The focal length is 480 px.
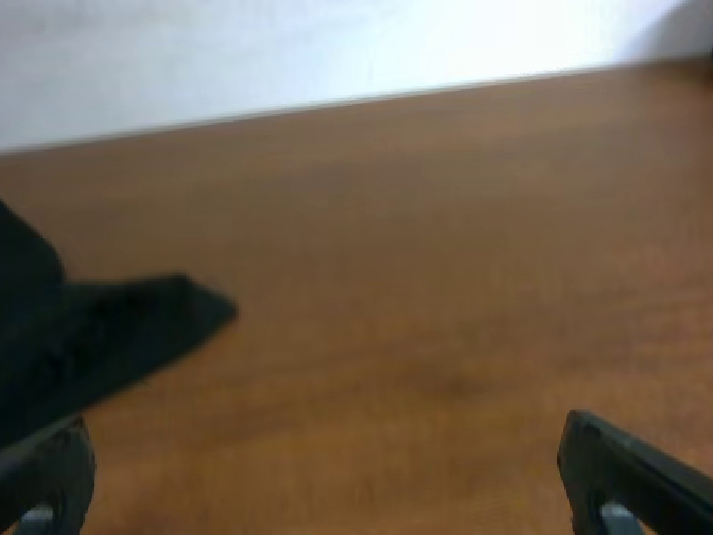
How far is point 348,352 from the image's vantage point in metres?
0.283

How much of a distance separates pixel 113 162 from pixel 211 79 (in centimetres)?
14.2

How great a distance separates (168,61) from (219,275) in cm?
30.3

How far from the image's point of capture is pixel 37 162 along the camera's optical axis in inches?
19.55

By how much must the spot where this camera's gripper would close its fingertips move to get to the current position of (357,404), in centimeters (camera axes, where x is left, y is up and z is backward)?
(-0.6, -3.9, -16.0)

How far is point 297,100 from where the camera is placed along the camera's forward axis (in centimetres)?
56.6

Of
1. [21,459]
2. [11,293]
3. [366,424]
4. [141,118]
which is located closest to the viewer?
[21,459]

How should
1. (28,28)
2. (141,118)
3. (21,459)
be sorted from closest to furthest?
(21,459)
(28,28)
(141,118)

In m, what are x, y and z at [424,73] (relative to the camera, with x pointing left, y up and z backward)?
(-0.080, 0.231, -0.579)

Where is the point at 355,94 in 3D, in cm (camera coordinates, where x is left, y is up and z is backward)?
(0.2, 20.6, -57.6)

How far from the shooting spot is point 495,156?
457mm

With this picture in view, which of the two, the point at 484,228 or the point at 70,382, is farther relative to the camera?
the point at 484,228

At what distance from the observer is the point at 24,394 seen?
9.77 inches

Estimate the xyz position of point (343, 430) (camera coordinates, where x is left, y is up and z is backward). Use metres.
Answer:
(0.007, -0.082, -0.244)

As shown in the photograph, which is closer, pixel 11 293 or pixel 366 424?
pixel 366 424

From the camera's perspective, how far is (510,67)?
59.7cm

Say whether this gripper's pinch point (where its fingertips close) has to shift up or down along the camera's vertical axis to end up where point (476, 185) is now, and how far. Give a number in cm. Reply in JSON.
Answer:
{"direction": "up", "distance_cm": 10.4}

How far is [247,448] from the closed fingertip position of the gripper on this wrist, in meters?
0.161

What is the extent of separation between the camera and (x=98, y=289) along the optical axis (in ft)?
0.990

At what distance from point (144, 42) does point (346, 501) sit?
1.610 feet

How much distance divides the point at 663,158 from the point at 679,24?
0.290 m

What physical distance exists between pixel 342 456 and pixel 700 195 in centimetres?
35.2

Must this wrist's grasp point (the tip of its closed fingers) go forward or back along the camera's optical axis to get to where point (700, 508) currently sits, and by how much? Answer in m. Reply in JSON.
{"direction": "back", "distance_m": 0.032}

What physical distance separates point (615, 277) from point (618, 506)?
274mm

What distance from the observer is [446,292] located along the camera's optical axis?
0.319m

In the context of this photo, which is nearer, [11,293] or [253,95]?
[11,293]

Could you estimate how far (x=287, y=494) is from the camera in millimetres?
219
